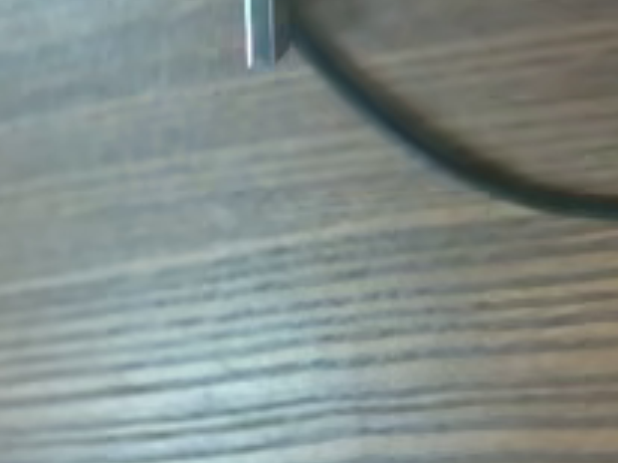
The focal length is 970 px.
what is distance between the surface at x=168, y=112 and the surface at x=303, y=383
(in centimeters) roughly 6.1 centimeters
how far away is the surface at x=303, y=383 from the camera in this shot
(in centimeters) roughly 19.8 centimeters
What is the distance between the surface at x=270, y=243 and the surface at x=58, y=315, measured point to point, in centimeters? roughly 5.6 centimeters
